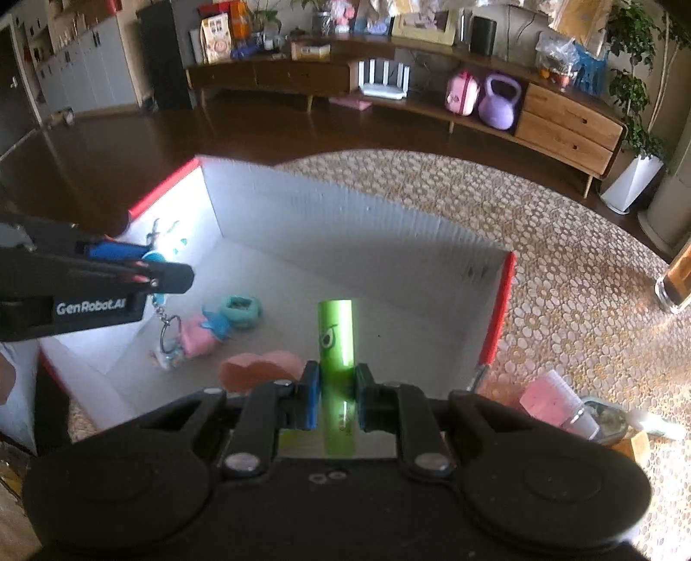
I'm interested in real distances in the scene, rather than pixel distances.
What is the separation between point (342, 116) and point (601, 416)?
5.806 feet

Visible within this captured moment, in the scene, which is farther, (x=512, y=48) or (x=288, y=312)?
(x=512, y=48)

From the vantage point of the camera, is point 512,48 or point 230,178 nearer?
point 230,178

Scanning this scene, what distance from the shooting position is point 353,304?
0.29 m

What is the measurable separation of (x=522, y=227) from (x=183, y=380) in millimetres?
414

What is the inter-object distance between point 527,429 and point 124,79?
3.07m

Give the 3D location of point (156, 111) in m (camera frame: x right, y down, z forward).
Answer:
(-1.454, -1.447, 1.948)

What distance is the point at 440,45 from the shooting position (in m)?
1.19

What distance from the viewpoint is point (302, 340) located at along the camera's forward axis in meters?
0.27

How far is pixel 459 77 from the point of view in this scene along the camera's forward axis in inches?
45.34

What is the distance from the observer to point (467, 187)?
0.40m

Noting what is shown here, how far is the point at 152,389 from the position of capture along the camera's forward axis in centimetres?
23.7

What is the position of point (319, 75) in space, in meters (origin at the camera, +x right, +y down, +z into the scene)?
(-0.100, -1.121, 1.375)

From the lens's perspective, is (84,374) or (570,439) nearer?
(570,439)

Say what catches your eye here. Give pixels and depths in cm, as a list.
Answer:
- green tube [335,341]: 13.5 cm

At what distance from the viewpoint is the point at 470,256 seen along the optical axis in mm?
204

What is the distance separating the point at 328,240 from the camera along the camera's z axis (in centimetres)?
26.3

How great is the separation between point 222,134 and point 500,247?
1765 mm
